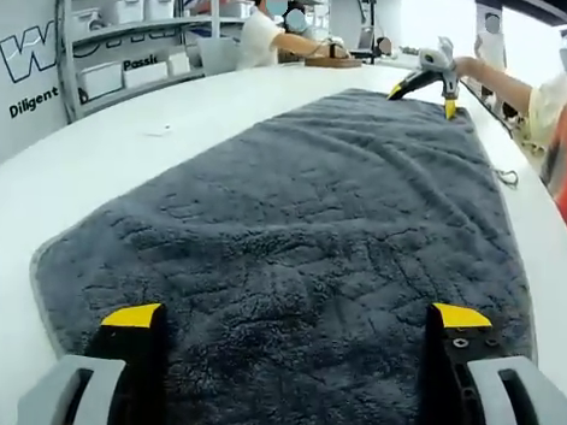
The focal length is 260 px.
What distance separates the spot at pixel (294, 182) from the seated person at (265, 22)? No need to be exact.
61 inches
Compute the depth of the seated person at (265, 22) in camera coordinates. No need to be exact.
50 inches
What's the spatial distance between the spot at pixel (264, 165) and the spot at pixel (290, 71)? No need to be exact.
38 inches
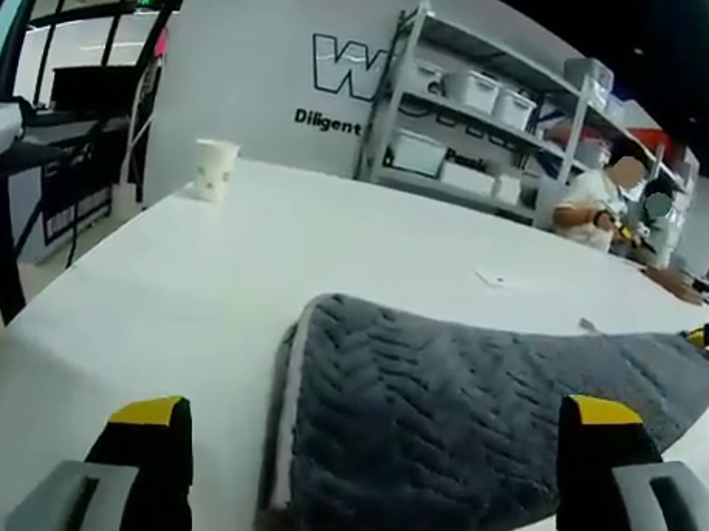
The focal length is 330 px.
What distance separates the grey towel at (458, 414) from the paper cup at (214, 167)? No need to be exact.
17 inches
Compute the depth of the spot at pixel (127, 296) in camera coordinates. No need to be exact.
8 inches
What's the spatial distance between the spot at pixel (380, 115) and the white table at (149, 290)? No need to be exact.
96 inches
